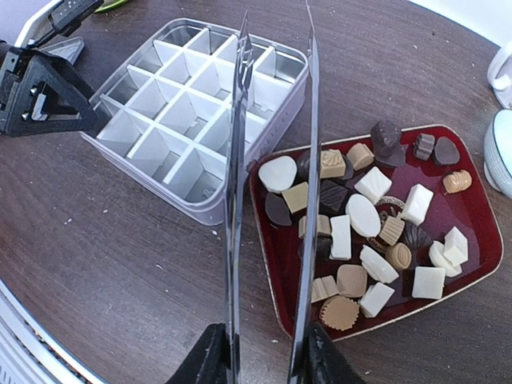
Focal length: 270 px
At full length, the chocolate measures close to 3.8 cm.
The camera is separated from the red tray by 22.9 cm.
The tin at (204, 210) and the chocolate at (364, 216) sit about 13.1 cm from each other.
The camera's distance to the chocolate comes out to 21.8 cm.
